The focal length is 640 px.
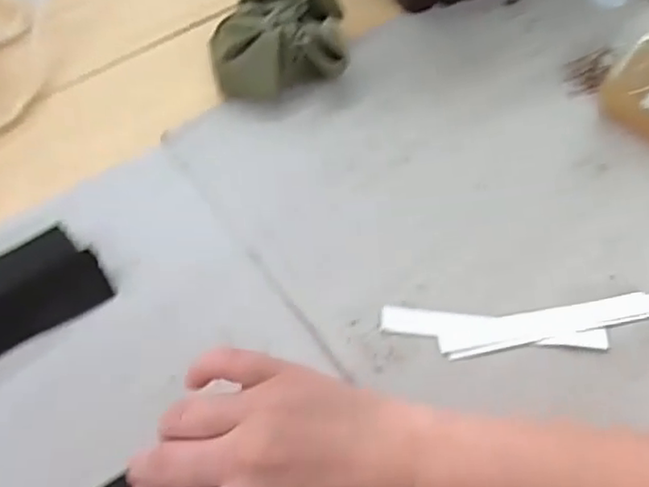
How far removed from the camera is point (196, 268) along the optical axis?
0.43m

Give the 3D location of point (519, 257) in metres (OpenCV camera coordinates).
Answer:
(0.135, 0.010, 0.437)

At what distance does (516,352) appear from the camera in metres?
0.40

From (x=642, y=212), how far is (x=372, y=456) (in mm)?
284

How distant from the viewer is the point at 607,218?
45.2 centimetres

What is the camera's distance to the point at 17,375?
388mm

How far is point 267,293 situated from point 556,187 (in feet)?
0.74

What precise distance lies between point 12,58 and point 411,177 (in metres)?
0.31

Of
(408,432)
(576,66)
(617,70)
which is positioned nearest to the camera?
(408,432)

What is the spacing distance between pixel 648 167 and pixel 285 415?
0.34 metres

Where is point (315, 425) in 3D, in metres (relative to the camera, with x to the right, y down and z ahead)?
(-0.004, 0.084, 0.303)

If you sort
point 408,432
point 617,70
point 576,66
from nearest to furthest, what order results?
point 408,432 < point 617,70 < point 576,66

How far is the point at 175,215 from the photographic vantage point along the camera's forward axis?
445mm

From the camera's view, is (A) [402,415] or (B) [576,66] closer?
(A) [402,415]

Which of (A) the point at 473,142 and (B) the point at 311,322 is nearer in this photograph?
(B) the point at 311,322

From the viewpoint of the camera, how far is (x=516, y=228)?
17.65 inches

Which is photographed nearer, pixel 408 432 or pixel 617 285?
pixel 408 432

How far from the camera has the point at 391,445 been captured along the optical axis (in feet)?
0.99

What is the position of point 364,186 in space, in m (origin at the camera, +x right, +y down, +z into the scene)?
(0.029, -0.041, 0.457)

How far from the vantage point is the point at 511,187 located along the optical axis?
1.523 ft

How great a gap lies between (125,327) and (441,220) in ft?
0.72

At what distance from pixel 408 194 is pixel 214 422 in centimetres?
22.4

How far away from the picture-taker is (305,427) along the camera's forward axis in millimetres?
302
